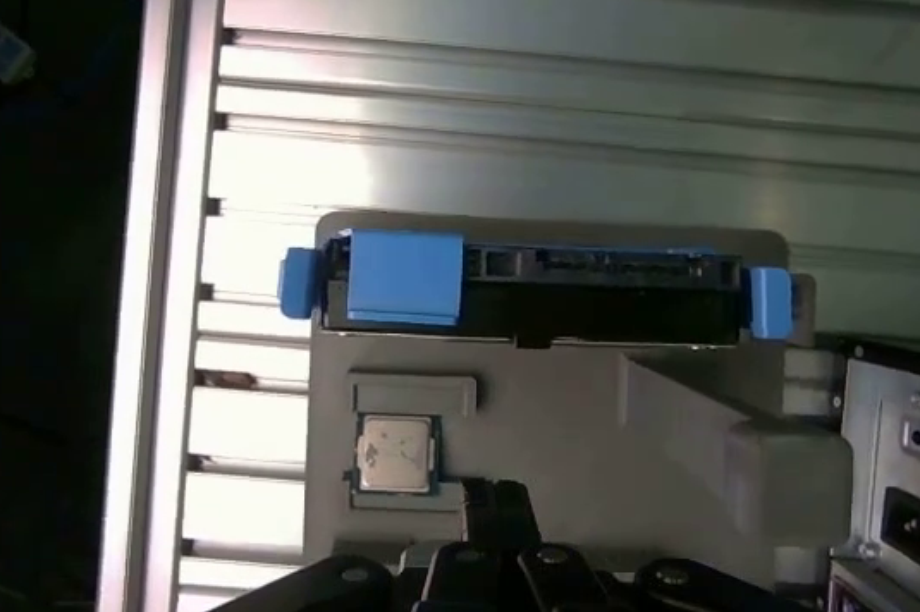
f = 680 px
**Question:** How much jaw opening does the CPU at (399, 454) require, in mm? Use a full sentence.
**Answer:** The width across the CPU at (399, 454) works out to 37 millimetres.

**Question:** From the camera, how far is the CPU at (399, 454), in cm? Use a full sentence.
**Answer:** The CPU at (399, 454) lies at roughly 30.0 centimetres from the camera.

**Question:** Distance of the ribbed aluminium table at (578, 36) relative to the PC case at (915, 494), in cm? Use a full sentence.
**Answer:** The distance of the PC case at (915, 494) from the ribbed aluminium table at (578, 36) is about 24.5 centimetres.

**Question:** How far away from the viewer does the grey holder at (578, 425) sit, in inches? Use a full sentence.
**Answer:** The z-distance from the camera to the grey holder at (578, 425) is 12.2 inches.

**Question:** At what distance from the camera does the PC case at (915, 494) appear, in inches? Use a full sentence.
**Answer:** The range from the camera to the PC case at (915, 494) is 11.0 inches.

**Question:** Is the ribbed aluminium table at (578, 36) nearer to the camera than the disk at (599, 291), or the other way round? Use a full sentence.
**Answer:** Comparing the disk at (599, 291) with the ribbed aluminium table at (578, 36), the nearer to the camera is the disk.

